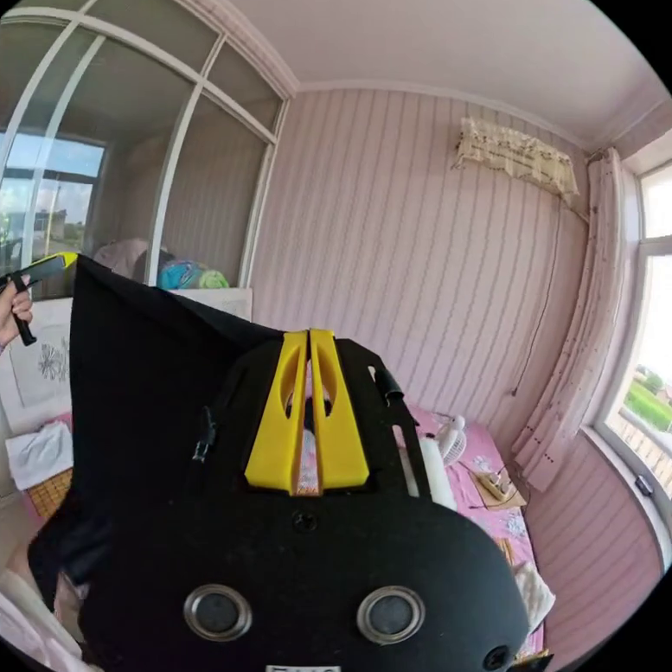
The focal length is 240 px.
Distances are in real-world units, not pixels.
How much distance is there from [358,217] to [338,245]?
10.02 inches

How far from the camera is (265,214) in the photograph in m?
1.831

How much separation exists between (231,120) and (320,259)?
126.5cm

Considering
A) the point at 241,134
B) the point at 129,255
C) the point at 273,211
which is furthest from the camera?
the point at 273,211

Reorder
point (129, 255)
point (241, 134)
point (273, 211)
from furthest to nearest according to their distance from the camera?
point (273, 211), point (241, 134), point (129, 255)

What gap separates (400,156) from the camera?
57.07 inches

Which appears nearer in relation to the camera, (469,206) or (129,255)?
(129,255)

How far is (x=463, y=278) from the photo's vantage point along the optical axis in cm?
156.0

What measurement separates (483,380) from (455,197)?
4.342 feet

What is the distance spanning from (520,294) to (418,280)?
0.770m

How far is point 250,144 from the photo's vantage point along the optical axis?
1443 millimetres

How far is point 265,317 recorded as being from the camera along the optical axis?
2058mm

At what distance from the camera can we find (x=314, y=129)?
1.530m

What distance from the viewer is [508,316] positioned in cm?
151.1

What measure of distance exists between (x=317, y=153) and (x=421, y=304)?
141.4 centimetres

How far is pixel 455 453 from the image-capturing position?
42.81 inches

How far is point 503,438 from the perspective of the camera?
5.437 ft

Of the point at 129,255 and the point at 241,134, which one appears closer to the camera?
the point at 129,255

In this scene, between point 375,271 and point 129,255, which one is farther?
point 375,271

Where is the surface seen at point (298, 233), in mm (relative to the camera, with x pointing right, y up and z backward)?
(-281, 807, -1799)

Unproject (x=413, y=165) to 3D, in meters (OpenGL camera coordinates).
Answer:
(0.594, 1.199, -1.447)

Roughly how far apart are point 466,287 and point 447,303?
0.176 m

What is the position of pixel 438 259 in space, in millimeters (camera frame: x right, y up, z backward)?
(723, 519, -1579)
